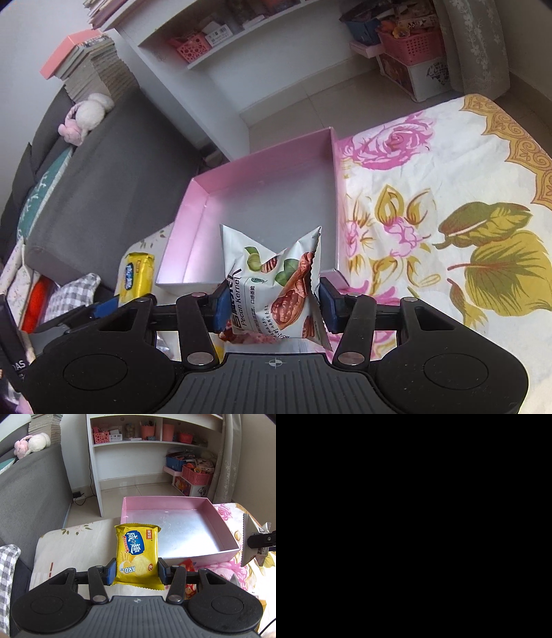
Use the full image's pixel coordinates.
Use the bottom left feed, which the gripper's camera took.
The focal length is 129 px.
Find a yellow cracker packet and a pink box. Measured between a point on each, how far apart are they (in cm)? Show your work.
Yellow cracker packet: at (137, 552), depth ≈ 14.5 cm
Pink box: at (228, 532), depth ≈ 25.1 cm
Difference in the image plane ≈ 22.0 cm
Depth difference = 25.1 - 14.5 = 10.6 cm
Straight-line distance = √(difference in the image plane² + depth difference²) = √(22.0² + 10.6²) = 24.4 cm
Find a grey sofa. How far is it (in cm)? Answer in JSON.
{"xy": [31, 491], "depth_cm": 36.1}
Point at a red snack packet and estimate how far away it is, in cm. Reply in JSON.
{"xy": [187, 564], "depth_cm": 20.6}
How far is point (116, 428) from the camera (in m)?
0.676
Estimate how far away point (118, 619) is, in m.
0.045
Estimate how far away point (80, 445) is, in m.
0.753
